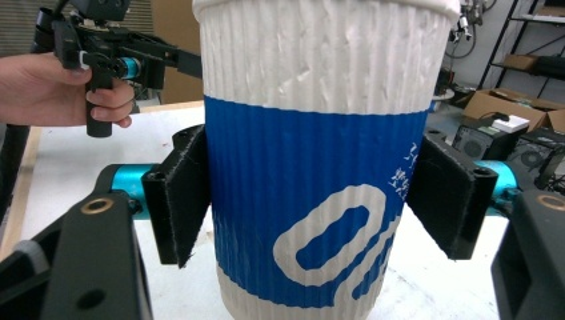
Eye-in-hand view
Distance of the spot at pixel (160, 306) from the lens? ~19.8 cm
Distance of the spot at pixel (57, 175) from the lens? ~32.0 cm
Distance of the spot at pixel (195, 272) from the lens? ~22.4 cm
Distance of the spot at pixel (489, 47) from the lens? ~280.3 cm
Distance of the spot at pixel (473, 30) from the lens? ~283.6 cm
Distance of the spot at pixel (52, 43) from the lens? ~26.1 cm
